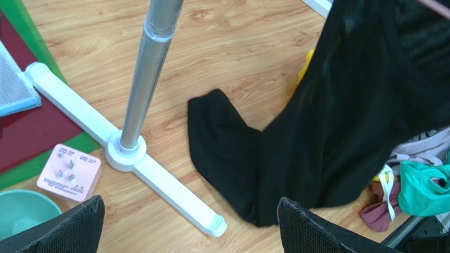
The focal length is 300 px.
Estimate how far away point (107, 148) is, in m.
0.423
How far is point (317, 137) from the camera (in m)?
0.378
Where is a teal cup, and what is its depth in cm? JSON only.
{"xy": [17, 209], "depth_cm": 36.8}
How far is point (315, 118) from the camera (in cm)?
37.0
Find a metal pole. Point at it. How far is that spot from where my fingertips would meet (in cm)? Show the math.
Where the fingertips would meet: pixel (190, 204), depth ≈ 14.9 cm
Metal pole: pixel (158, 27), depth ≈ 21.4 cm
Forward = object depth - fingertip depth = 21.4 - 14.9 = 6.5 cm
Right of the fingertips ≈ -2.4 cm
Down from the fingertips ≈ -11.9 cm
Total distance = √(forward² + right² + down²) = √(6.5² + (-2.4)² + (-11.9)²) = 13.8 cm
